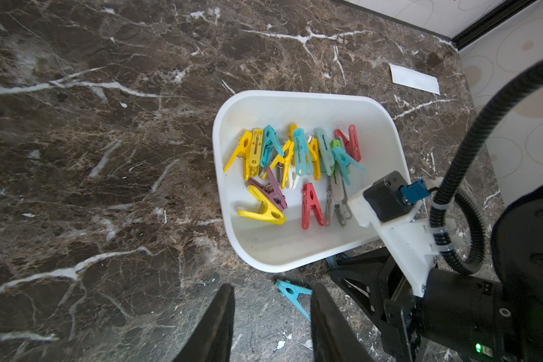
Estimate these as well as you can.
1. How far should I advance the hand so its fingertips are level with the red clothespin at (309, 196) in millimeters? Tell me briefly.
164 mm along the approach axis.
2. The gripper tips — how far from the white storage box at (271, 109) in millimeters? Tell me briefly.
186 mm in a straight line.
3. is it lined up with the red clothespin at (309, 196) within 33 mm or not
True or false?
False.
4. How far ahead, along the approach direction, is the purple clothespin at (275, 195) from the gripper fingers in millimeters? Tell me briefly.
Roughly 150 mm ahead of the tips.
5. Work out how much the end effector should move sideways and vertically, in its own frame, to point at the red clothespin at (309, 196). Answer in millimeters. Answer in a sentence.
You'd move 50 mm right and 48 mm down.
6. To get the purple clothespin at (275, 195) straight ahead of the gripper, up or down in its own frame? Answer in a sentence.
It's down in the gripper's frame.
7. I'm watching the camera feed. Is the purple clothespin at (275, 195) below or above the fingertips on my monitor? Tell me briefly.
In the picture, the purple clothespin at (275, 195) is above the fingertips.
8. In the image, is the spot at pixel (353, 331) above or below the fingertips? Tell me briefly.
The spot at pixel (353, 331) appears below the fingertips in the image.
